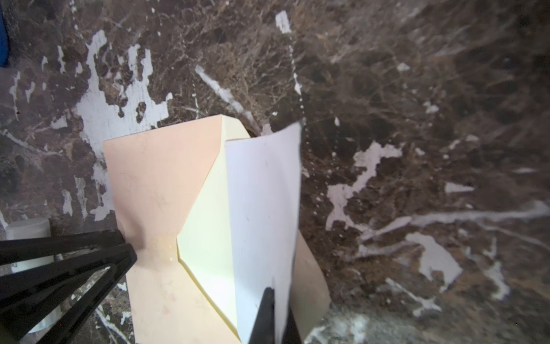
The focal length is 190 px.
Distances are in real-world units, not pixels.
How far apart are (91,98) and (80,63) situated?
0.027m

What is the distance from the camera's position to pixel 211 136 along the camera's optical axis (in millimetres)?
120

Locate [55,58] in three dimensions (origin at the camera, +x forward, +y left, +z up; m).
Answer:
(0.162, 0.184, 0.090)

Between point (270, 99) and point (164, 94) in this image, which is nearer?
point (270, 99)

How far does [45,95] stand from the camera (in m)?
0.171

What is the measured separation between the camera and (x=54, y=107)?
6.66 inches

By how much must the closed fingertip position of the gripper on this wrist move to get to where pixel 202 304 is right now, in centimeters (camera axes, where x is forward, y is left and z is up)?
(4.2, 4.9, -3.7)

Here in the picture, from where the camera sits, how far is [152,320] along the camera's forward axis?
156 millimetres

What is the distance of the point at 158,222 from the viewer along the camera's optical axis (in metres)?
0.142

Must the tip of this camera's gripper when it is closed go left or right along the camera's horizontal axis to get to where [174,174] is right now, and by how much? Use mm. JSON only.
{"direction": "left", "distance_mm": 67}

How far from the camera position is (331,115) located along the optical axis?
98mm

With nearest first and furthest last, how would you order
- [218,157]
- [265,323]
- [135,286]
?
1. [265,323]
2. [218,157]
3. [135,286]

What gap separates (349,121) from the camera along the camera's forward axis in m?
0.095

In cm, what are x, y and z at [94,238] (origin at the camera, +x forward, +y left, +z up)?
(14.1, 13.1, -4.5)

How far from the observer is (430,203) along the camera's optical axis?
0.290 feet

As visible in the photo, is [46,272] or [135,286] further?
[135,286]

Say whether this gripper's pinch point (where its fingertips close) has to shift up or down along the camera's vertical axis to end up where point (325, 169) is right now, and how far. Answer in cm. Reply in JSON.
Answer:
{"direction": "up", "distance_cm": 5.2}

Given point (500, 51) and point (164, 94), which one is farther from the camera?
point (164, 94)

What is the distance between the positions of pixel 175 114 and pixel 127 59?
56 mm

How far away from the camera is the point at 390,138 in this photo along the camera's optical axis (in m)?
0.090

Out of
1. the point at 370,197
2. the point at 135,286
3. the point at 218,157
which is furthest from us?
the point at 135,286

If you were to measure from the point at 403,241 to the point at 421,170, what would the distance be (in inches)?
1.30

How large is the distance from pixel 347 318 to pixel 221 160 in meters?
0.110

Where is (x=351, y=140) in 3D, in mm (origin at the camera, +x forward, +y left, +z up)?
(96, -39, 15)

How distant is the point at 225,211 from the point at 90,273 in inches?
3.50

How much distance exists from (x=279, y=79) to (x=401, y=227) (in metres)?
0.093

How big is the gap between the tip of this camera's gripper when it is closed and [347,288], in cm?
4.3
